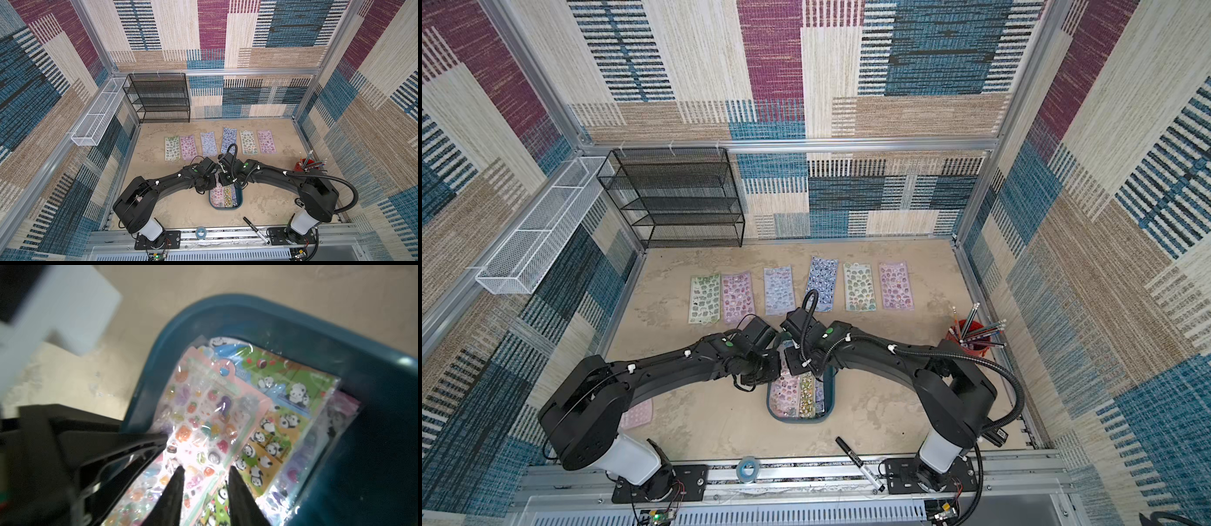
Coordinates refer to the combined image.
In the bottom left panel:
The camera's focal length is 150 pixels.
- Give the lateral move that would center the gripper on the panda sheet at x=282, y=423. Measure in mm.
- My estimate is 59 mm right.
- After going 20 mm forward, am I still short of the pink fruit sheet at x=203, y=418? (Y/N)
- Y
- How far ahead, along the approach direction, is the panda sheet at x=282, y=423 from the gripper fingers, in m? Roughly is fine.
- It's 0.03 m.
